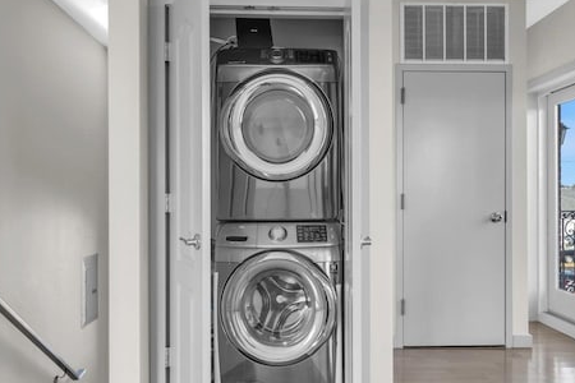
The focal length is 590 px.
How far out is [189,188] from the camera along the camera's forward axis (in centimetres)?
261

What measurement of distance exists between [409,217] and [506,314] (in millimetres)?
1007

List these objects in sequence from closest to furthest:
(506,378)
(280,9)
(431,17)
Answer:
(280,9)
(506,378)
(431,17)

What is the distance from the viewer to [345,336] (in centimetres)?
293

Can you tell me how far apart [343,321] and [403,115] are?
1.88 metres

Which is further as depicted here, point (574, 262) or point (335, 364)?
point (574, 262)

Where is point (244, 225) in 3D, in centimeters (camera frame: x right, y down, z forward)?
(-22, 17, 305)

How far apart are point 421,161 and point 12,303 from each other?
2.96m

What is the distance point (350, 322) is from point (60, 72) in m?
3.37

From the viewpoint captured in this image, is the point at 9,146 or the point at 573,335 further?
the point at 573,335

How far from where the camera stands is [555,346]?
4344 millimetres

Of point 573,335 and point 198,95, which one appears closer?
point 198,95

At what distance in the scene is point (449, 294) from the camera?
170 inches

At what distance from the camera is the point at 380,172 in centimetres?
290

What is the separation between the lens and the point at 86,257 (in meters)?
5.28

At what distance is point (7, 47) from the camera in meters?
3.77

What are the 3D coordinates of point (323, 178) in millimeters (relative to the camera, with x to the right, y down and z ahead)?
(190, -70, 3082)

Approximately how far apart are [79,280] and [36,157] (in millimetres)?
1310

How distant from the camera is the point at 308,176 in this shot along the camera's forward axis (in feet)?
10.1

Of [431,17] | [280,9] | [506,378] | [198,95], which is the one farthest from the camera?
[431,17]

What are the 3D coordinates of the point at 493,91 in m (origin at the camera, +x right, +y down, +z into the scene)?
(1.52, -0.74, 4.34)

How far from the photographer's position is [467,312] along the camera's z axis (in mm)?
4327

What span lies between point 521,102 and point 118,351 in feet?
10.8
